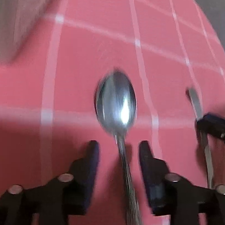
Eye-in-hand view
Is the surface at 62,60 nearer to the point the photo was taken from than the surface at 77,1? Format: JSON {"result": true}
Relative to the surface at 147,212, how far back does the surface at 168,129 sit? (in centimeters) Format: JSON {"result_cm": 4.5}
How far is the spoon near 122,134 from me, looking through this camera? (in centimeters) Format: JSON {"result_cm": 14.0}
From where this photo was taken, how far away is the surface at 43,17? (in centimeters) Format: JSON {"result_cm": 14.2}
